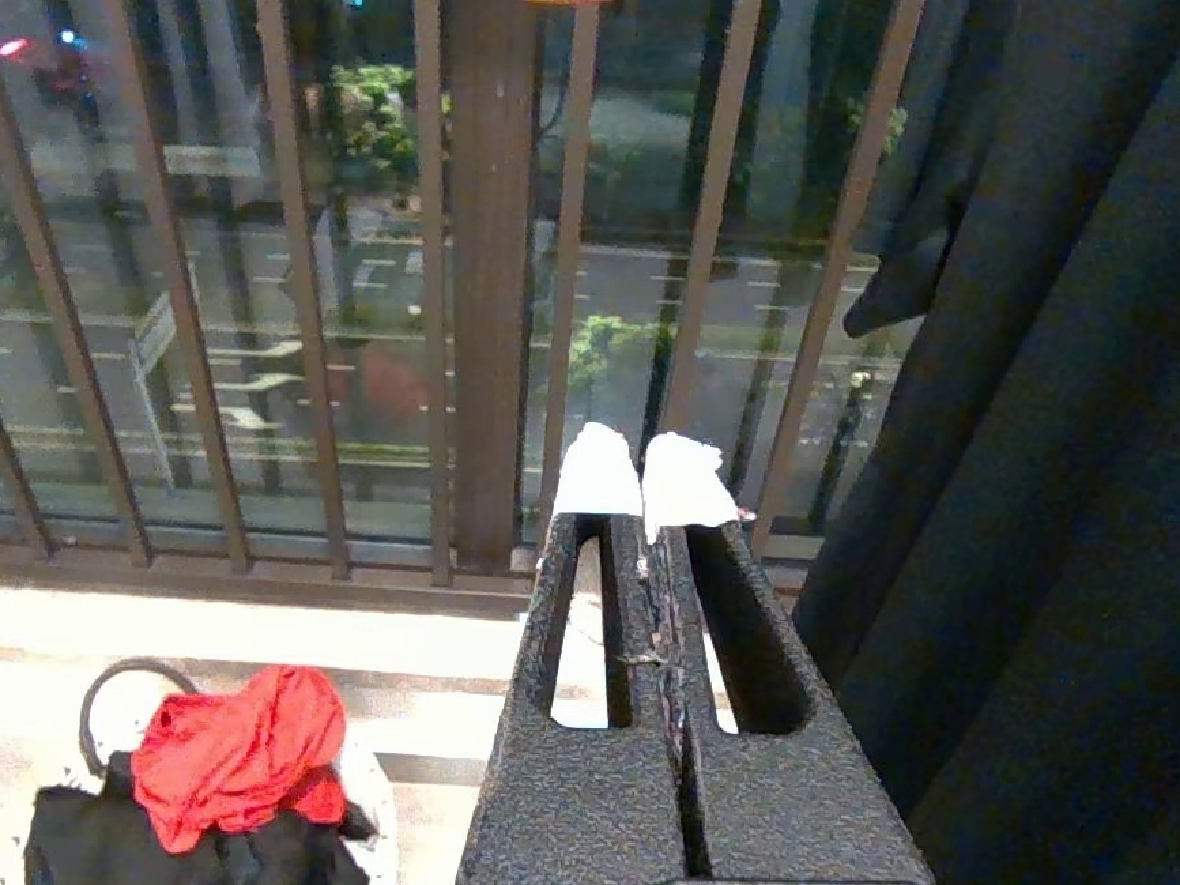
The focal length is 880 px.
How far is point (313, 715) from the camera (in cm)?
91.5
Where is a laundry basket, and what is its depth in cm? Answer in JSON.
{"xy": [113, 726], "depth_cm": 95.8}
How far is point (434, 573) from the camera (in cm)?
114.8
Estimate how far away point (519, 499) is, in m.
1.097
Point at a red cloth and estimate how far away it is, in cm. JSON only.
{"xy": [234, 753], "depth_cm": 87.3}
